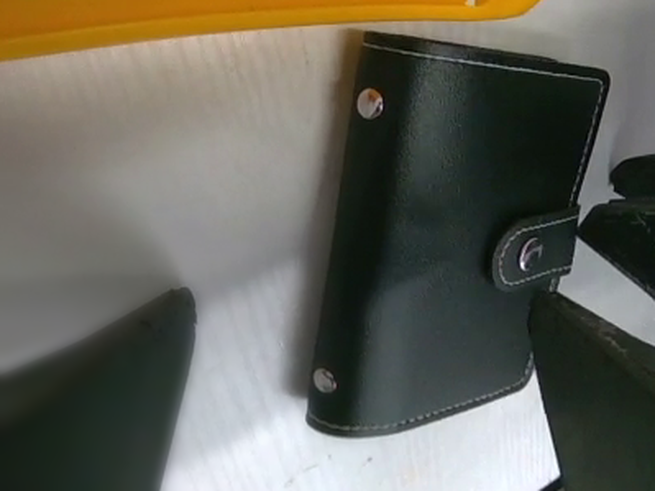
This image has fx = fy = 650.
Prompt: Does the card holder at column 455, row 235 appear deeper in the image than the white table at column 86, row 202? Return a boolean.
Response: True

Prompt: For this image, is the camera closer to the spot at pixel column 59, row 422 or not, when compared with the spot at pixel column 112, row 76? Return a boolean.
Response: True

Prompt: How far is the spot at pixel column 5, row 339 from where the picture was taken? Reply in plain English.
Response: 13.6 centimeters, roughly.

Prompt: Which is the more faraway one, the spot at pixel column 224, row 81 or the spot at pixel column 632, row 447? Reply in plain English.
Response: The spot at pixel column 224, row 81, it's more distant.

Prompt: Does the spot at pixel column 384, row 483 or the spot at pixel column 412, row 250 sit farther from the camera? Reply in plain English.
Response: That's the spot at pixel column 384, row 483.

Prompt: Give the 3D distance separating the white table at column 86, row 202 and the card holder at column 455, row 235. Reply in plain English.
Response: It comes to 8.8 centimeters.

